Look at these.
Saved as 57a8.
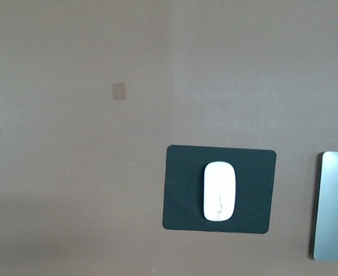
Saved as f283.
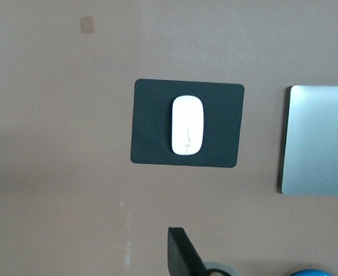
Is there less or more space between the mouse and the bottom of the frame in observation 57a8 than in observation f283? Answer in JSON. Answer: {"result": "less"}
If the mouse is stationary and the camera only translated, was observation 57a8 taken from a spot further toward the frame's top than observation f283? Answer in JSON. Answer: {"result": "yes"}
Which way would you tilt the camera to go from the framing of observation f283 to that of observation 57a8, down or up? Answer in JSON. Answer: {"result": "up"}
